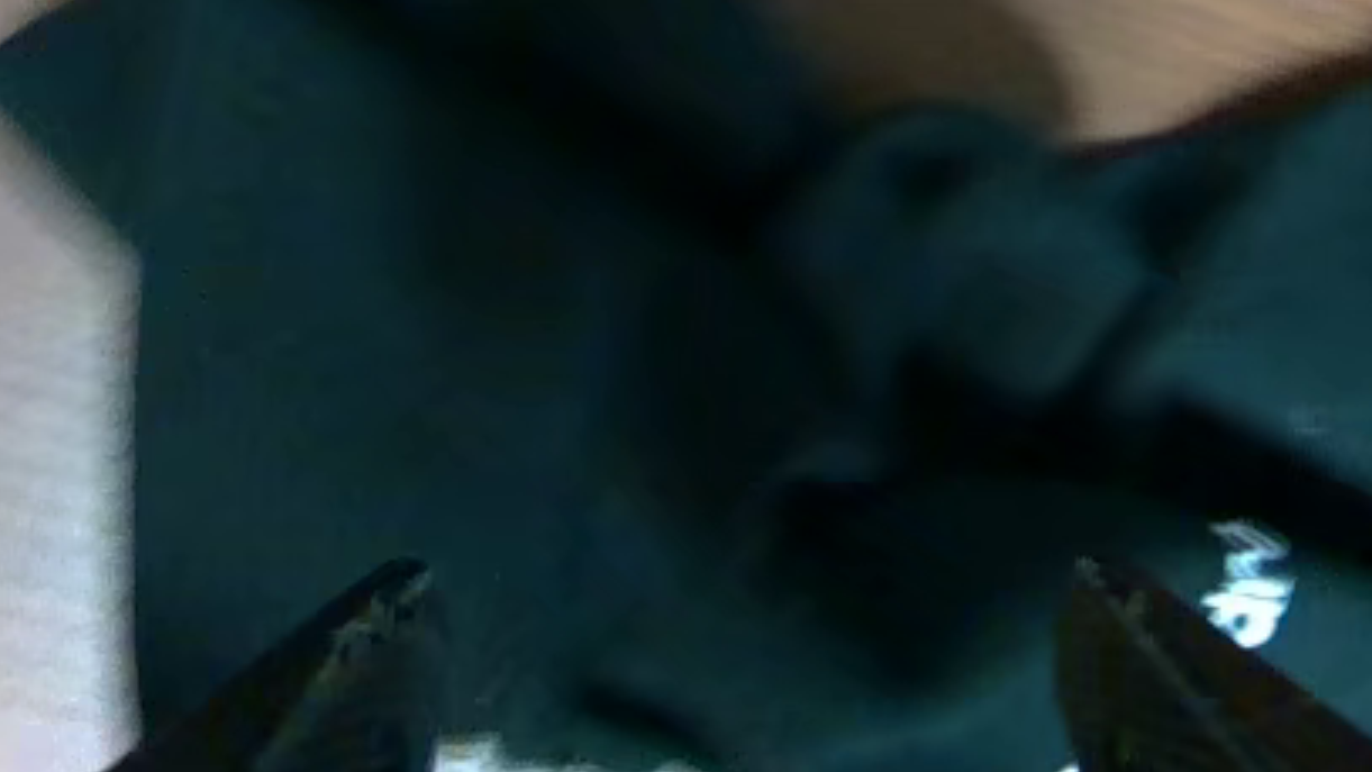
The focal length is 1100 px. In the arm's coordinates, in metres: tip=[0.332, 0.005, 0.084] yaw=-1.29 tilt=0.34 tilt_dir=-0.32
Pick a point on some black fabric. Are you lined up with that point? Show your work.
Black fabric: pixel (655, 345)
Where the gripper would land: (659, 373)
Gap right in the picture ≈ 0.000 m
Gap up in the picture ≈ 0.004 m
Picture right, in the arm's axes = (cos(yaw), sin(yaw)) = (cos(-1.29), sin(-1.29)) = (0.277, -0.961)
Picture up, in the arm's axes = (-sin(yaw), cos(yaw)) = (0.961, 0.277)
Move = gap right × picture right + gap up × picture up = 0.000 × (0.277, -0.961) + 0.004 × (0.961, 0.277) = (0.004, 0.001) m
New position = tip + move = (0.332, 0.005) + (0.004, 0.001) = (0.336, 0.006) m
Length of the move = √(0.004² + 0.001²) = 0.004 m
Lined up (within 0.02 m)? 0.004 < 0.02, so yes
